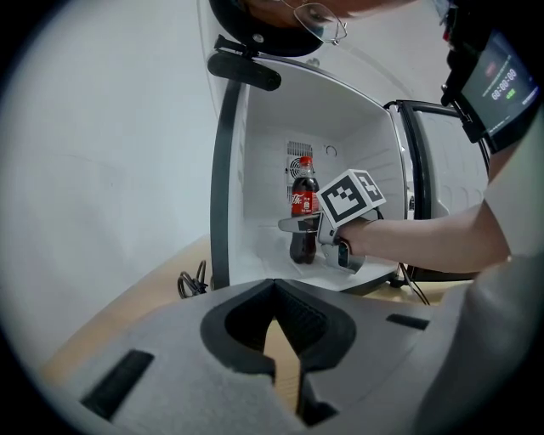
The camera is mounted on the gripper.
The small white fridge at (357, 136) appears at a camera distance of 33 centimetres.
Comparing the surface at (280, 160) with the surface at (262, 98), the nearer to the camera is the surface at (262, 98).
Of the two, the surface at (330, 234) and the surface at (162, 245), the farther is the surface at (162, 245).
